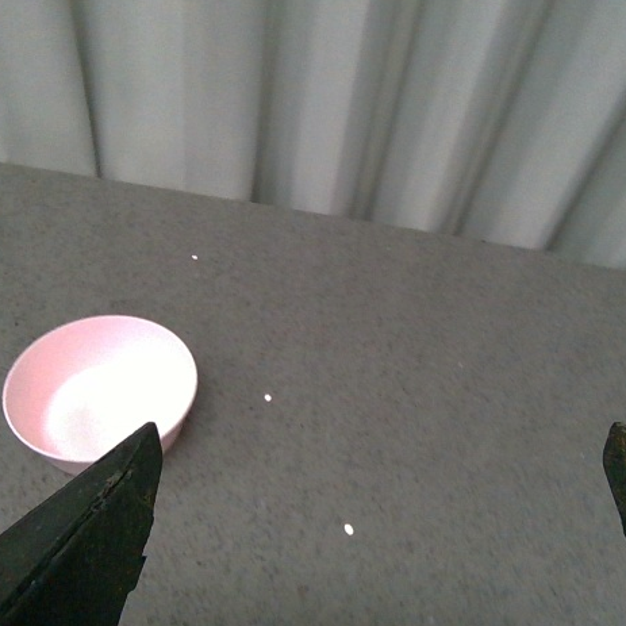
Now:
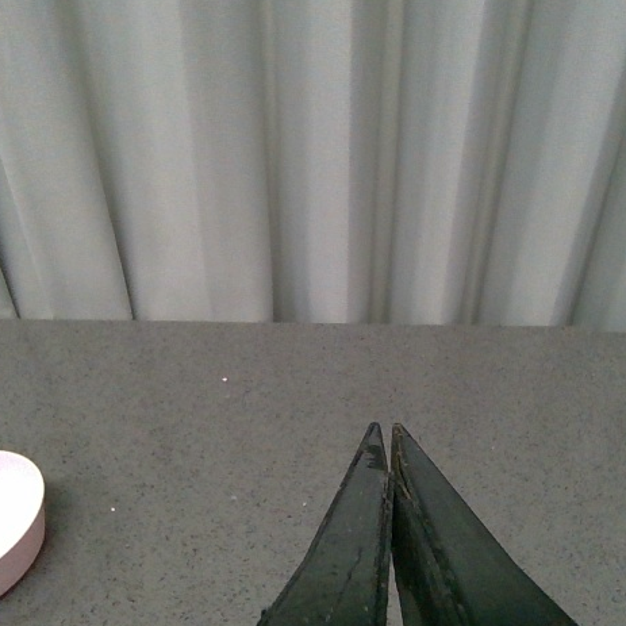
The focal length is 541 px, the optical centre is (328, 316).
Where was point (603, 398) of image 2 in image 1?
[572, 330]
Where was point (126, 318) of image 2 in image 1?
[90, 174]
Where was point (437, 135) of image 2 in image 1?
[463, 20]
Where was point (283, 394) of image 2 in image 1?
[255, 281]
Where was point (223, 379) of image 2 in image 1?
[193, 256]
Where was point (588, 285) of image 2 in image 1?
[579, 214]
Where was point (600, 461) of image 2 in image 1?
[560, 391]
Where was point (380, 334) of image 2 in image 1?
[362, 232]
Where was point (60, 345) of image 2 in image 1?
[14, 194]
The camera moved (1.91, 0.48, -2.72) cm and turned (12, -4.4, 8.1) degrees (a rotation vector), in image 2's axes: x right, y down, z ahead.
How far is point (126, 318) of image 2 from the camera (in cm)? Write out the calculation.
Match in image 1: (90, 174)
Lens distortion: small
Corrected for the turn = (90, 174) rotated by (-12, 4.4, -8.1) degrees = (135, 322)
Shift in x = 135 - 126 = 9 px, too small to triangulate
Depth: about 67.7 cm
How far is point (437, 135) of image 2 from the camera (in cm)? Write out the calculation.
Match in image 1: (463, 20)
Lens distortion: small
Corrected for the turn = (463, 20) rotated by (-12, 4.4, -8.1) degrees = (461, 133)
Shift in x = 461 - 437 = 24 px
Pixels from centre = 461 - 328 = 133 px
Depth = (focal length * move right - pixels from centre * move ahead) / shift = (541 * 1.91 - 133 * (-2.72)) / 24 = (1033.31 - (-361.76)) / 24 = 1395.07 / 24 = 58.1 cm
